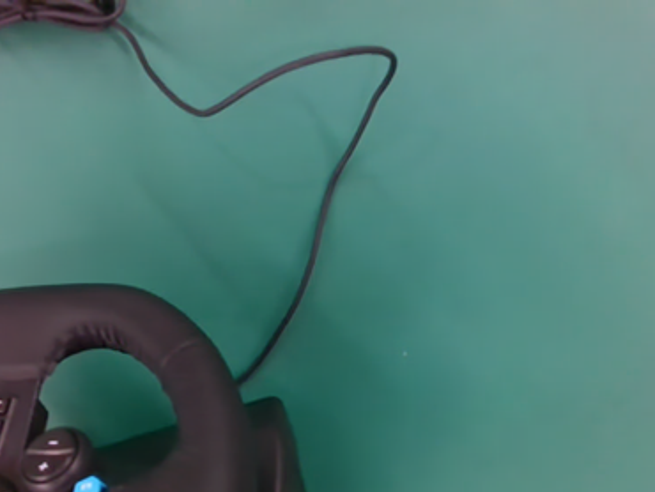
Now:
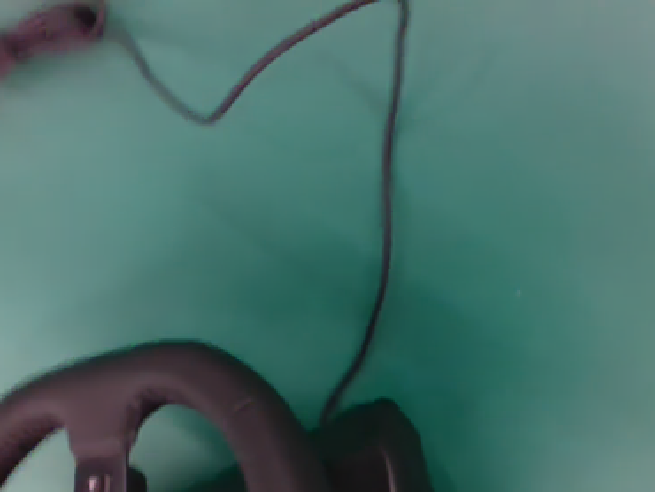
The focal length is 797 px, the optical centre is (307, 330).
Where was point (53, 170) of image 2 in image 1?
[10, 133]
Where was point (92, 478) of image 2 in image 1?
out of view
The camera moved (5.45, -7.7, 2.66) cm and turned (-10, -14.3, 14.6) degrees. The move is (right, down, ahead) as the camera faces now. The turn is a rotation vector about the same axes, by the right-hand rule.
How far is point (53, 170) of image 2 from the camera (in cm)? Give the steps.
Match in image 1: (10, 133)
Lens distortion: small
Without the rotation = (10, 133) rotated by (10, 14.3, -14.6) degrees = (155, 54)
Parallax in y = 54 − 170 = -116 px
Pixels from centre = 54 − 330 = -276 px
Depth = (focal length × move down − pixels from centre × move ahead) ÷ parallax = (797 × (-7.7) − (-276) × 2.66) ÷ (-116) = (-6136.9 − (-734.16)) ÷ (-116) = -5402.74 ÷ (-116) = 46.6 cm
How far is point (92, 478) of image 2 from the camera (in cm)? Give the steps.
Match in image 1: out of view, so can't triangulate
Depth ≈ 35.3 cm
